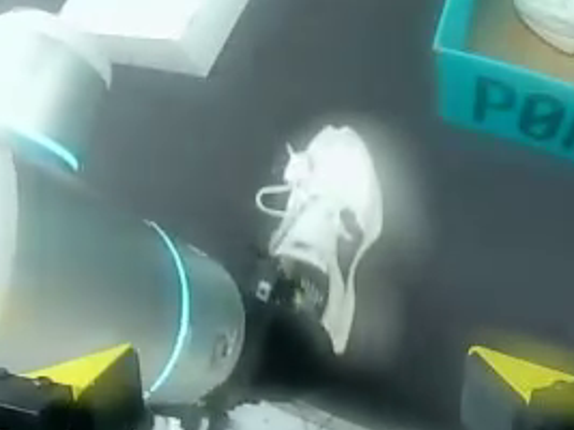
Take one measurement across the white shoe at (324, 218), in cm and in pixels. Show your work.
Physical size ~ 22.7 cm
Opposite edges: (305, 146), (352, 323)
Apparent size = sqrt((352 - 305)**2 + (323 - 146)**2) = 183 px
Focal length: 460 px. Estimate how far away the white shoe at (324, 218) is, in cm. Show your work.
Distance = focal length * physical size / apparent size = 460 * 22.7 / 183 = 57.1 cm
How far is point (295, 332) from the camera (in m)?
0.315
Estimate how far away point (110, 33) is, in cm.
70.2
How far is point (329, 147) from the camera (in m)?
0.563
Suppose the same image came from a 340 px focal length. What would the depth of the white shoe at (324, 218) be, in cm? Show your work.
Distance = focal length * physical size / apparent size = 340 * 22.7 / 183 = 42.2 cm
